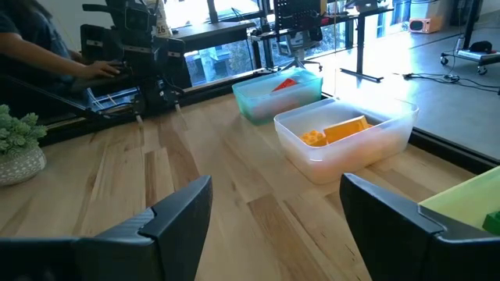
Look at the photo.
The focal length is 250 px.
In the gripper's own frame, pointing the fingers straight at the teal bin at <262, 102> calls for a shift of 0.2 inches right and 2.1 inches down.
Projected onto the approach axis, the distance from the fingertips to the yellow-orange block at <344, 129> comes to 11.3 inches.
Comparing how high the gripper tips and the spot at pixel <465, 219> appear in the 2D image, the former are higher.
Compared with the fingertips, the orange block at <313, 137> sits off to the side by 3.4 inches right.
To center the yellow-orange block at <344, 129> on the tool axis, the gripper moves 5.2 inches right and 2.7 inches down.
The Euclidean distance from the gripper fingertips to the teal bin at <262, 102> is 16.8 inches.
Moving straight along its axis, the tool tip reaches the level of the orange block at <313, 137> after 11.8 inches.
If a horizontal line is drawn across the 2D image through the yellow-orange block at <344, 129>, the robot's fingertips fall below it.
